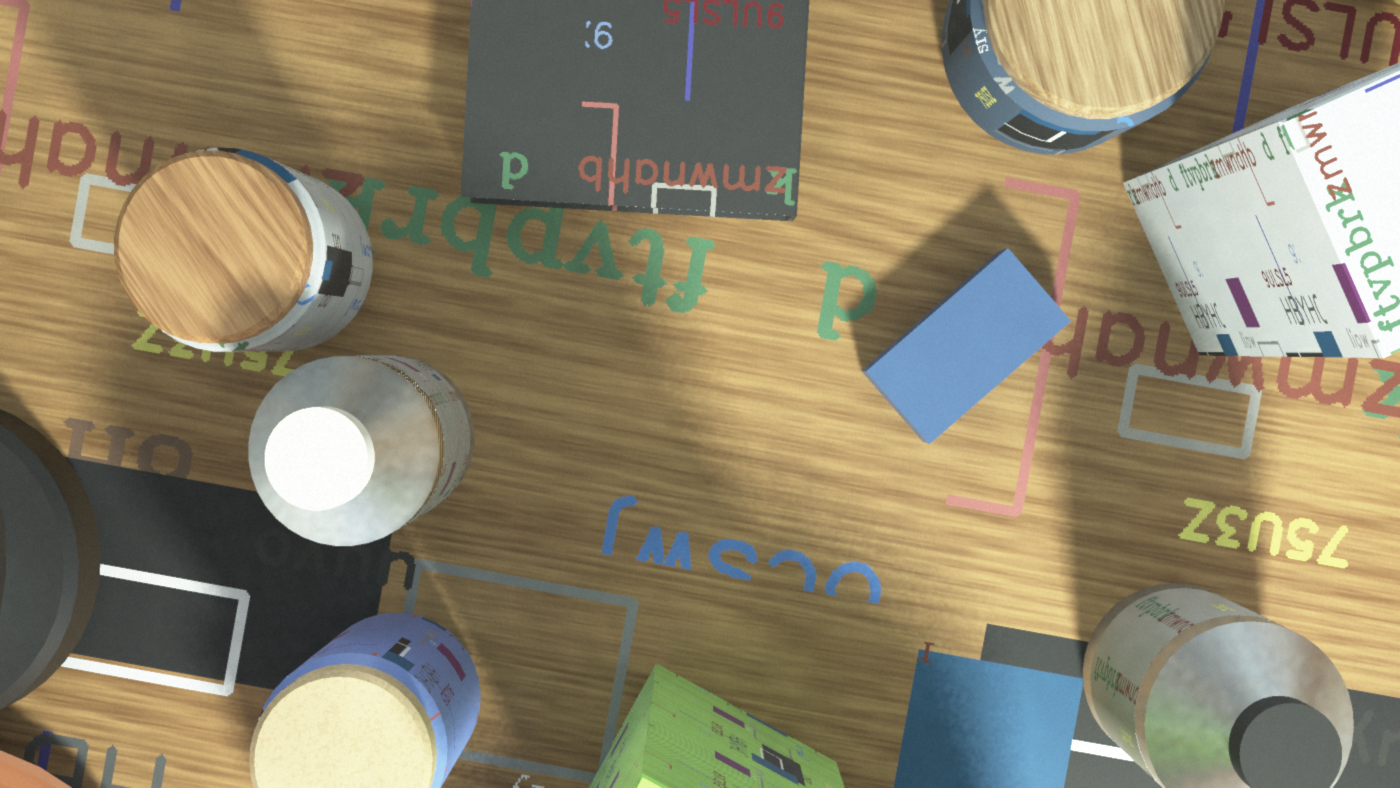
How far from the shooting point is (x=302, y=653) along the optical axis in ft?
2.494

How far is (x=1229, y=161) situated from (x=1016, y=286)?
13.2 cm

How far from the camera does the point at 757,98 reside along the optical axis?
0.723m

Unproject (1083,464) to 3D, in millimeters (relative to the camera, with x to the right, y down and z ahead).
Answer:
(140, 26, 759)

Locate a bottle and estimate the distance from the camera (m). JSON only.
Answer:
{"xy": [1216, 694], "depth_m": 0.635}

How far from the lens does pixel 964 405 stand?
28.93 inches

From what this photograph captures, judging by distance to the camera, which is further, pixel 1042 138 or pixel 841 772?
pixel 841 772

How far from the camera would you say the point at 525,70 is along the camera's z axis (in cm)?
72.3

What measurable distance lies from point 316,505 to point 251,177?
0.347 ft

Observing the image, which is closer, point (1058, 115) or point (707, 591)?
point (1058, 115)

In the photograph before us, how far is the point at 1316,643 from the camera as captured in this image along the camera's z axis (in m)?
0.760

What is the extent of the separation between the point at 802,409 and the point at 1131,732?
0.167 meters

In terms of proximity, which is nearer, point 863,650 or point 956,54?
point 956,54

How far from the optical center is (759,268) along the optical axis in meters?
0.757

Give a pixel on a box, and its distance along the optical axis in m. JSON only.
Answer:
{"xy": [1287, 229], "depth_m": 0.587}

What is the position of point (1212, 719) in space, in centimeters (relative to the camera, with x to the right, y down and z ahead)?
(15.6, 9.9, 63.3)

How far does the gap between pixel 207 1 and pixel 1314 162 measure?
405mm

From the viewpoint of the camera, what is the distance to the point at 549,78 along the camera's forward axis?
2.373 ft

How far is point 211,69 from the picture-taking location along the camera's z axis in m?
0.756
